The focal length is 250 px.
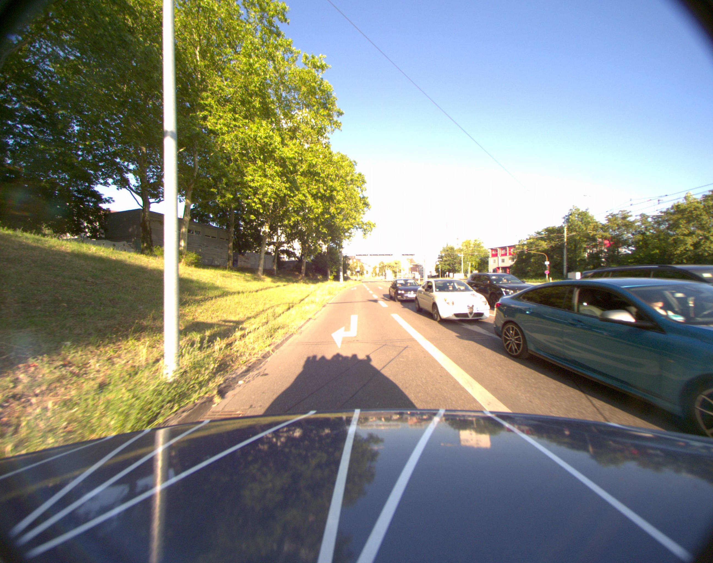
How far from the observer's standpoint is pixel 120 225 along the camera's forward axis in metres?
27.5

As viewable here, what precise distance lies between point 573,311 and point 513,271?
70750 millimetres

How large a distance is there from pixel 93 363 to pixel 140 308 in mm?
3616

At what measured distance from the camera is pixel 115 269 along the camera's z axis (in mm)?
10274

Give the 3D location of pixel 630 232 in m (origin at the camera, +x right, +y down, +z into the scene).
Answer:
(47.24, -8.91, 43.36)

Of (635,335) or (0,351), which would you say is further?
(0,351)

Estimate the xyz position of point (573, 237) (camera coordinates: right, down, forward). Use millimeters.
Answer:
(43295, -9407, 50376)

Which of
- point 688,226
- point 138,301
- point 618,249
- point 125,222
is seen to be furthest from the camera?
point 618,249

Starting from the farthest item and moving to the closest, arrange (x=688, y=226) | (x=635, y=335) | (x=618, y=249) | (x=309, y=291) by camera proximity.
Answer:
(x=618, y=249) > (x=688, y=226) > (x=309, y=291) > (x=635, y=335)

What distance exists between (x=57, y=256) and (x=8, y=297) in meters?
5.01

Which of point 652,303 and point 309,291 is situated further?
point 309,291

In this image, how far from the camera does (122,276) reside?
32.4 ft

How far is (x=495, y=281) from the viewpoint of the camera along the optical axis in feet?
45.9

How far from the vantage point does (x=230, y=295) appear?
39.7 feet

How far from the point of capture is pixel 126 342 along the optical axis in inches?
202

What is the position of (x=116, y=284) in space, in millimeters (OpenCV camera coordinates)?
(-8325, 3, 8624)

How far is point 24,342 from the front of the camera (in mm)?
4158

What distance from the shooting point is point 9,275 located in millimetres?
6562

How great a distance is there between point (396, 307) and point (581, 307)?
1003 cm

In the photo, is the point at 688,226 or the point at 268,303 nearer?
the point at 268,303

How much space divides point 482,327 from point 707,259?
42908mm

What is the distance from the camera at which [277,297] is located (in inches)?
619

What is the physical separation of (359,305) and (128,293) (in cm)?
1049
